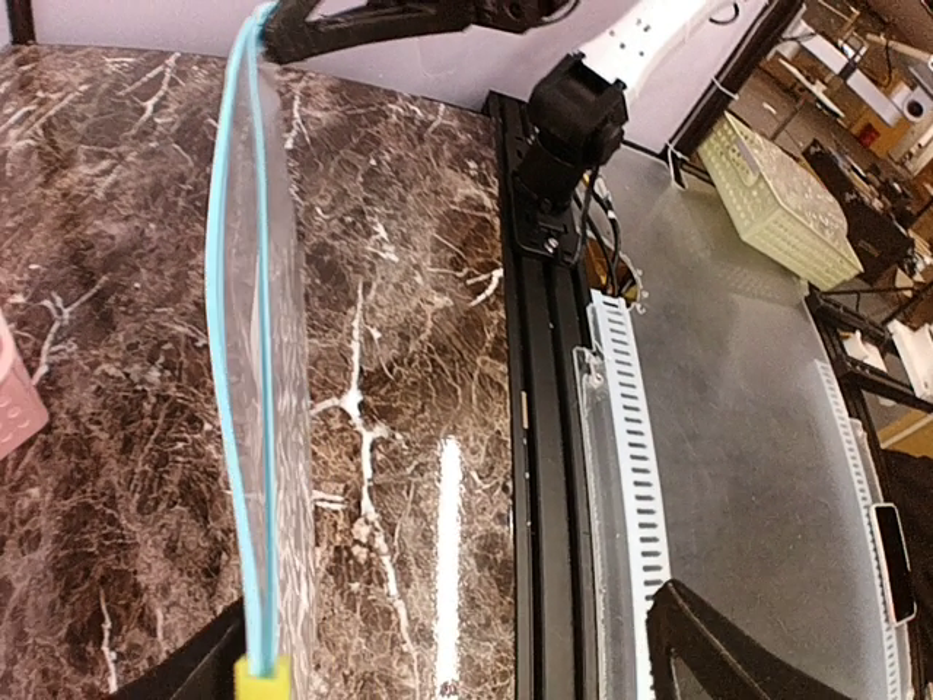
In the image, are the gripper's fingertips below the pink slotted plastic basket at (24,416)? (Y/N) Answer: Y
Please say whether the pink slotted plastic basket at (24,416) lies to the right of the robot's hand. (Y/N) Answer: N
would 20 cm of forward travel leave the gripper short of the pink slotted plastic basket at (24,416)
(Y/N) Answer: N
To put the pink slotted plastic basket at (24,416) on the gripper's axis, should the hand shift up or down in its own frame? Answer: down
